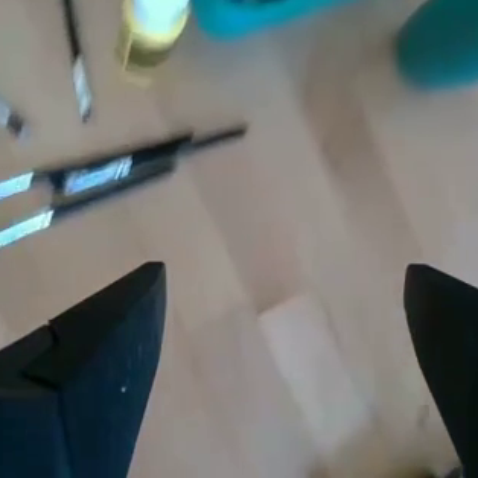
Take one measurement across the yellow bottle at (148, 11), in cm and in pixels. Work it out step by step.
Physical size ~ 3.1 cm
Opposite edges: (124, 8), (186, 18)
Apparent size = sqrt((186 - 124)**2 + (18 - 8)**2) = 63 px
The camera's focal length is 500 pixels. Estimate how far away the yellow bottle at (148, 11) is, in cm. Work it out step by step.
Distance = focal length * physical size / apparent size = 500 * 3.1 / 63 = 24.6 cm
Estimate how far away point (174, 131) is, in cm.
32.9
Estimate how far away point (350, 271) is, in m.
0.361
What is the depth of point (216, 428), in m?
0.326
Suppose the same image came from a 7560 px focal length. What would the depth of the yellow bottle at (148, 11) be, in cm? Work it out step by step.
Distance = focal length * physical size / apparent size = 7560 * 3.1 / 63 = 372.0 cm
